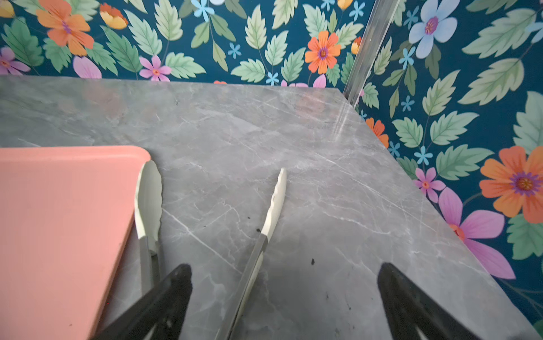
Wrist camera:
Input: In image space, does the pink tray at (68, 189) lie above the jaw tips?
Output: Yes.
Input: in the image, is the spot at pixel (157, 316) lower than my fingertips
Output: Yes.
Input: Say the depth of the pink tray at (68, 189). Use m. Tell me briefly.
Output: Maybe 0.208m.
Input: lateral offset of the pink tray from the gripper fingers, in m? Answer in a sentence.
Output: I'd say 0.233m left.
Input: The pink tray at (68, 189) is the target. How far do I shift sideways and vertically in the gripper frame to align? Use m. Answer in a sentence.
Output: It's 0.233m left and 0.029m down.
